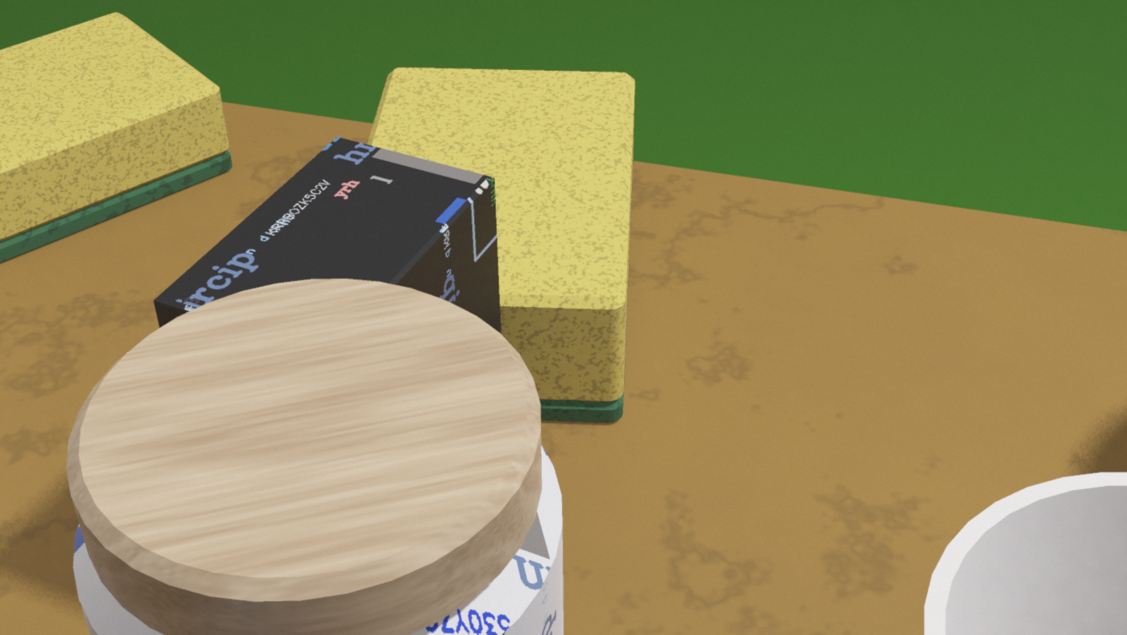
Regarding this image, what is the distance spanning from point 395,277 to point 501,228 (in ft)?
0.297

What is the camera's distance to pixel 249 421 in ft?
0.663

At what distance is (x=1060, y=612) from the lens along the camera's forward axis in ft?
0.828

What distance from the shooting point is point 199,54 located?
84.06 inches

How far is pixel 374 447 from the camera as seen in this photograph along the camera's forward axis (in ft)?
0.649

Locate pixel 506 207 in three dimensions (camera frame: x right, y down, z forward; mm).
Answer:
(-14, -27, 371)

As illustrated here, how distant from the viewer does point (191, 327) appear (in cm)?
21.8

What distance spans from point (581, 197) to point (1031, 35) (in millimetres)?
1945

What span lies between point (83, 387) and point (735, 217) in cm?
18.5

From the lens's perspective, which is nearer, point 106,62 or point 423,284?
point 423,284

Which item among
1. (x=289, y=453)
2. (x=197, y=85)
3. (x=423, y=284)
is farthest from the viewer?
(x=197, y=85)

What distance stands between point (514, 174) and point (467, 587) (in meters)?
0.204

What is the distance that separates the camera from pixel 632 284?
1.341 ft

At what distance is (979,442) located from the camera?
35.9cm

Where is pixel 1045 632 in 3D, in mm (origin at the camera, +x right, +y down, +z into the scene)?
(81, 53, 254)

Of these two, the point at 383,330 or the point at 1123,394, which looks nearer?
the point at 383,330

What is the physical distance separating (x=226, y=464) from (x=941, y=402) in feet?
0.728

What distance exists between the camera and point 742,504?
343 millimetres

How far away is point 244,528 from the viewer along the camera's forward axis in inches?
7.35

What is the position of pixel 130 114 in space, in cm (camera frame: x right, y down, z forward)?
(-12.2, -5.7, 42.4)

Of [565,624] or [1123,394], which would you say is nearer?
[565,624]

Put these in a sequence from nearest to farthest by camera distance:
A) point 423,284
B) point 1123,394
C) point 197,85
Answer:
point 423,284 → point 1123,394 → point 197,85

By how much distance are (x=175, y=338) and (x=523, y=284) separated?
0.455 feet
